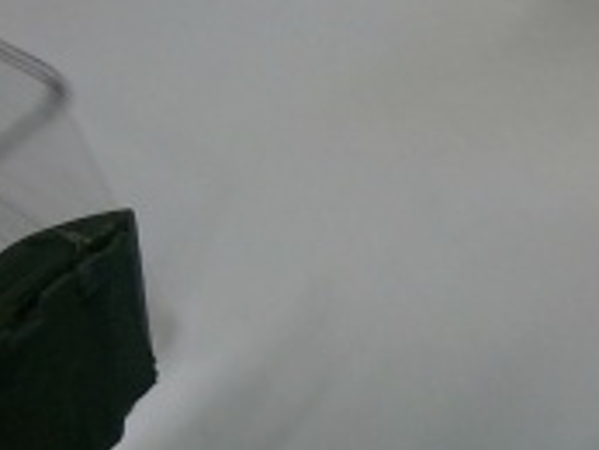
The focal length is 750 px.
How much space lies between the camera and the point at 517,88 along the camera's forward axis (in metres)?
0.244

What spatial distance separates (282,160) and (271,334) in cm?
6.2

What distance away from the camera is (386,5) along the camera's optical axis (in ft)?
0.927

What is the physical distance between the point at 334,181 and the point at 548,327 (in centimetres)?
7.9

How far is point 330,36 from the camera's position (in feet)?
0.899

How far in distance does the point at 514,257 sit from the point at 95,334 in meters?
0.140

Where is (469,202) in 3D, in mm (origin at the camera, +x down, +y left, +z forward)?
(-7, -50, 215)

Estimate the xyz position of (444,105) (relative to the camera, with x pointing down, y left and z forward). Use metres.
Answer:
(-0.039, -0.048, 0.243)

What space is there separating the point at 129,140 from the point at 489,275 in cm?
12.4

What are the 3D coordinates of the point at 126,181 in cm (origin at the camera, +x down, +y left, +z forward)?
(-1.3, 5.1, 24.0)

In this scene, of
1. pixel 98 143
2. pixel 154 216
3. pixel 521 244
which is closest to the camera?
pixel 521 244

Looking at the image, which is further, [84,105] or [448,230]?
[84,105]

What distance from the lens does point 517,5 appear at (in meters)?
0.273

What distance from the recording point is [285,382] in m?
0.188

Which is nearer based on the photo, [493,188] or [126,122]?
[493,188]

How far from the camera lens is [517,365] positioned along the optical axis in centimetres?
17.9

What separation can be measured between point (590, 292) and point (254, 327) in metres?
0.088

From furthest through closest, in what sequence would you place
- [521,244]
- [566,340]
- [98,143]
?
[98,143]
[521,244]
[566,340]

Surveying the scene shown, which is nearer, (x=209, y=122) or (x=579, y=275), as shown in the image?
(x=579, y=275)

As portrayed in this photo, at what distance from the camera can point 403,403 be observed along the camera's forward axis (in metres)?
0.179

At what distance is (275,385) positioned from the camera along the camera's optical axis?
187mm

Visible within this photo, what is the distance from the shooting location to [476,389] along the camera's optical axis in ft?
0.582

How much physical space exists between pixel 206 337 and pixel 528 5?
0.172 meters
